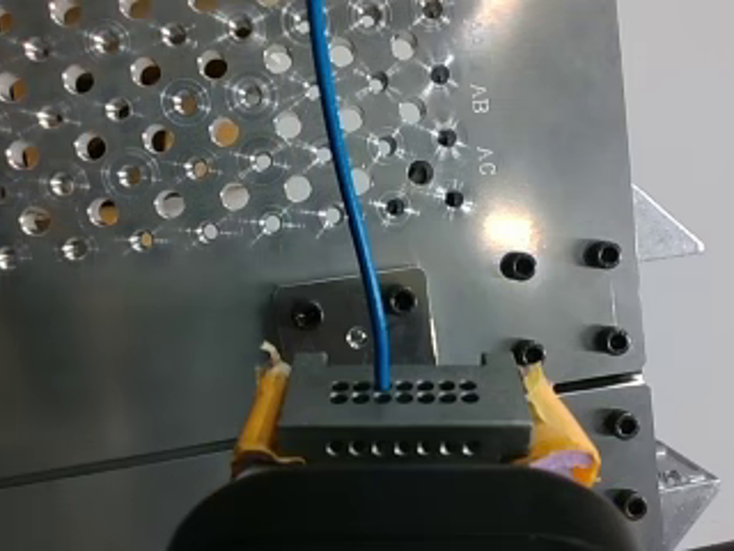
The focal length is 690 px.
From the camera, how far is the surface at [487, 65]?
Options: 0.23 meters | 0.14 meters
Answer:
0.23 meters
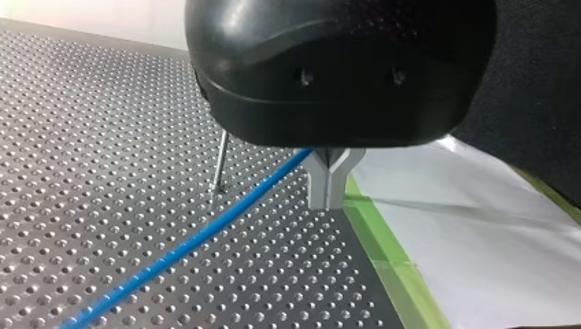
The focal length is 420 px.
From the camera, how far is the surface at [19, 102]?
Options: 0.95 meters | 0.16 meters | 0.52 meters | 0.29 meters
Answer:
0.52 meters
